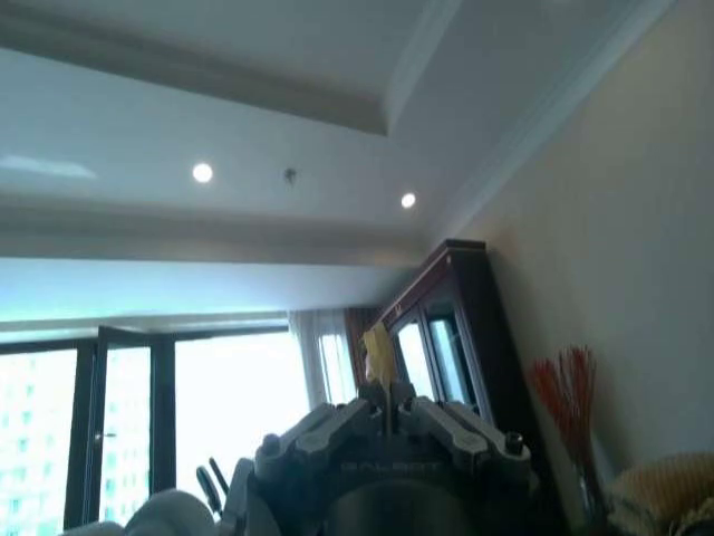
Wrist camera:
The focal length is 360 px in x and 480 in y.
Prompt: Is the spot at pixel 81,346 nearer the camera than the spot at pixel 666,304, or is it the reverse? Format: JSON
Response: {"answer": "spot at pixel 666,304"}

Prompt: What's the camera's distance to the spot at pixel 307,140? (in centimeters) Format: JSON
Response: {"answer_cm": 239}

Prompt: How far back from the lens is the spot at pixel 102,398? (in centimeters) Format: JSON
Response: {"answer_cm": 312}

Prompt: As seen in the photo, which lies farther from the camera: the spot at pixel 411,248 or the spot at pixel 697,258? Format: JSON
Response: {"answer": "spot at pixel 411,248"}

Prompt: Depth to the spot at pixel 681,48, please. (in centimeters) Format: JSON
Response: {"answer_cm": 189}

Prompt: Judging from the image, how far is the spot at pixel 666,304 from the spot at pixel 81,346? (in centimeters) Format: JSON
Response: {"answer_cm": 436}

